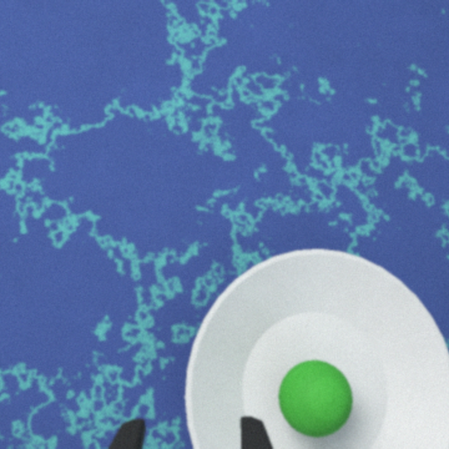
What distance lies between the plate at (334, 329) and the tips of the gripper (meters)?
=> 0.233
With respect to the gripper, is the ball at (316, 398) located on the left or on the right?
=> right
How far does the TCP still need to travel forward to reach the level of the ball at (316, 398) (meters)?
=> 0.130
